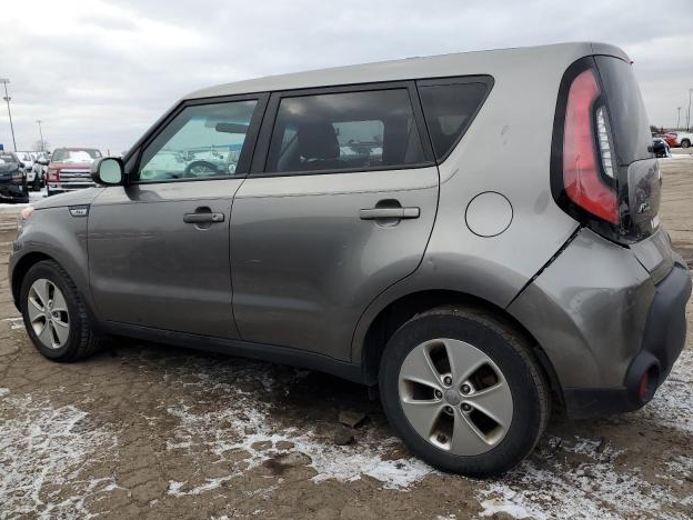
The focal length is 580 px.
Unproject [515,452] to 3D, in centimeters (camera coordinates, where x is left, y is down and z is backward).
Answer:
(-66, 75, -228)

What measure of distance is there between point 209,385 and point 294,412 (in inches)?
26.8

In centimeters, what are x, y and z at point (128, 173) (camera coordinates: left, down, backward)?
(128, -51, -343)

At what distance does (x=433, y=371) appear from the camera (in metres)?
2.40

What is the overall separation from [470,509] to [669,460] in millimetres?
981

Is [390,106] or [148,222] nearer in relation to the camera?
[390,106]

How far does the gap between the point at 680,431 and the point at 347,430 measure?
159 cm

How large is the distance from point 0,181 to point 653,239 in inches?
725

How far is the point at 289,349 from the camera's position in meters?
2.87

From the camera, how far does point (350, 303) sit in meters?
2.57

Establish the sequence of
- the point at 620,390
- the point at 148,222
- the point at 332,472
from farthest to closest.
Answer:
the point at 148,222 > the point at 332,472 > the point at 620,390

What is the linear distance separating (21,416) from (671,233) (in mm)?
8164

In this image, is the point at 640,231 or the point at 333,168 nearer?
the point at 640,231

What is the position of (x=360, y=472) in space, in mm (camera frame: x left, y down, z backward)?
(-60, 918, -2526)

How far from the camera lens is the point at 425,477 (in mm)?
2473

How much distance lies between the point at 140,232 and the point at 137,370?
1.04 metres

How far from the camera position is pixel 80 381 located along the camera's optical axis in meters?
3.62

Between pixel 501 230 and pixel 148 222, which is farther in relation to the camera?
pixel 148 222

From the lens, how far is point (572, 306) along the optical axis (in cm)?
210

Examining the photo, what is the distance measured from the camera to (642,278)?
2178 millimetres

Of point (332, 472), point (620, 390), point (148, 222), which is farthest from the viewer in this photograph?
point (148, 222)

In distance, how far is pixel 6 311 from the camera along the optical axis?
539 cm

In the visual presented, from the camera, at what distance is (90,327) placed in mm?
3745
